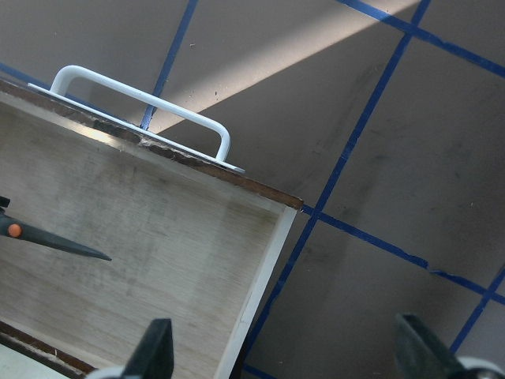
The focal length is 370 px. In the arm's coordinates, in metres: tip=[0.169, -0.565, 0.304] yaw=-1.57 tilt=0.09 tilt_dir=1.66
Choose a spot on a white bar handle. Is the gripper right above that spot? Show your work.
White bar handle: at (69, 73)
Where the gripper would land: (285, 238)
Error right in the image ≈ -0.185 m
Error up in the image ≈ 0.146 m
Image right, in the arm's axes = (cos(yaw), sin(yaw)) = (cos(-1.57), sin(-1.57)) = (0.001, -1.000)
Image up, in the arm's axes = (-sin(yaw), cos(yaw)) = (1.000, 0.001)
Move = error right * image right + error up * image up = -0.185 * (0.001, -1.000) + 0.146 * (1.000, 0.001) = (0.146, 0.185) m
Target = tip + move = (0.169, -0.565) + (0.146, 0.185) = (0.315, -0.380) m
Length of the move = sqrt(0.146^2 + 0.185^2) = 0.236 m
Lined up (within 0.02 m)? 0.236 >= 0.02, so no
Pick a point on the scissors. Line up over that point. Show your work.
Scissors: at (13, 228)
Where the gripper would land: (285, 238)
Error right in the image ≈ -0.238 m
Error up in the image ≈ 0.013 m
Image right, in the arm's axes = (cos(yaw), sin(yaw)) = (cos(-1.57), sin(-1.57)) = (0.001, -1.000)
Image up, in the arm's axes = (-sin(yaw), cos(yaw)) = (1.000, 0.001)
Move = error right * image right + error up * image up = -0.238 * (0.001, -1.000) + 0.013 * (1.000, 0.001) = (0.013, 0.238) m
Target = tip + move = (0.169, -0.565) + (0.013, 0.238) = (0.182, -0.327) m
Length of the move = sqrt(0.013^2 + 0.238^2) = 0.238 m
Lined up before the move (within 0.02 m)? 0.238 >= 0.02, so no
